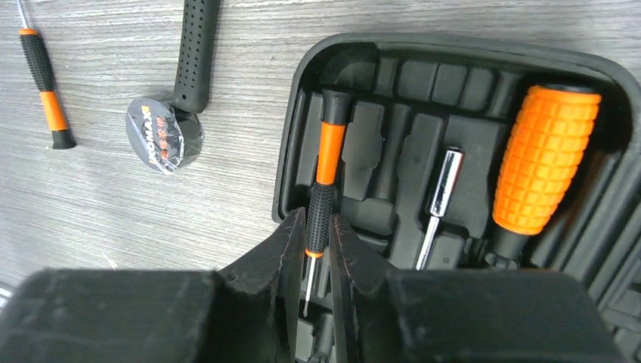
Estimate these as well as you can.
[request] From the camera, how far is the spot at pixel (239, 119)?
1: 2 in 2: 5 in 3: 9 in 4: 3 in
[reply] 3: 9 in
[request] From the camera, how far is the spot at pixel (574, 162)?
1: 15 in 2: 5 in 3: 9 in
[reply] 2: 5 in
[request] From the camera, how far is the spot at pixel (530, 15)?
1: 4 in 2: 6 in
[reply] 2: 6 in
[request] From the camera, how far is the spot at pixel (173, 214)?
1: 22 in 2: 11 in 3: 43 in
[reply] 2: 11 in
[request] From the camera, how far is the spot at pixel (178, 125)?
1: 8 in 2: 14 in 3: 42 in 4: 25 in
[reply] 1: 8 in
